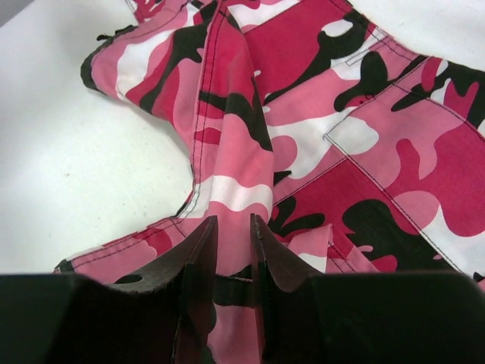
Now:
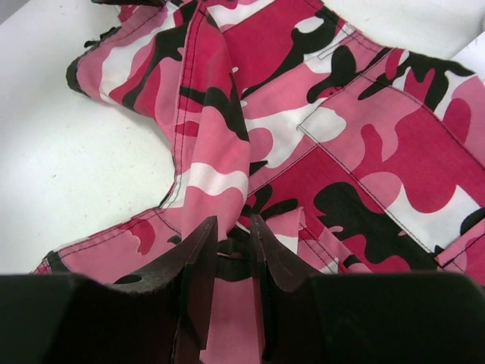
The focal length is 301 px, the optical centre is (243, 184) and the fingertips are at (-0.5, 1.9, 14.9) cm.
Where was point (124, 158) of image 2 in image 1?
[140, 160]
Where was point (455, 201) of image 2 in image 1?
out of view
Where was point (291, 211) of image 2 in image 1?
[319, 228]
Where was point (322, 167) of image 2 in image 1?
[352, 182]
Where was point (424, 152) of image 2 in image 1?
[465, 172]
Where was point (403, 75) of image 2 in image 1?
[442, 87]
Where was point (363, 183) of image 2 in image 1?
[397, 202]
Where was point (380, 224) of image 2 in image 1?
[414, 246]
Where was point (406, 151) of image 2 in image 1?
[445, 169]
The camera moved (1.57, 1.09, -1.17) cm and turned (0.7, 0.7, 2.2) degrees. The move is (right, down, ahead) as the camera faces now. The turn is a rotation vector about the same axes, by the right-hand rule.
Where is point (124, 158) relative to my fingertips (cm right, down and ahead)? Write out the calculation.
Match in image 1: (140, 160)
Lens distortion: small, but the point shifts too little to triangulate reliably
Depth by eye ≈ 31.3 cm
Right of the camera ≈ -12.6 cm
Down from the camera ≈ -2.7 cm
From the fingertips = (right, down, depth) − fingertips = (-12.6, -2.7, 31.3) − (-0.5, 1.9, 14.9) = (-12.1, -4.6, 16.4) cm
Between the fingers? no
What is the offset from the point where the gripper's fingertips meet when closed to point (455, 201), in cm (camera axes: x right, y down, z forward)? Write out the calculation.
Match in image 1: out of view, so can't triangulate
Depth by eye ≈ 20.2 cm
Right of the camera ≈ 14.5 cm
Down from the camera ≈ 1.2 cm
From the fingertips = (right, down, depth) − fingertips = (14.5, 1.2, 20.2) − (-0.5, 1.9, 14.9) = (15.0, -0.7, 5.3) cm
Between the fingers? no
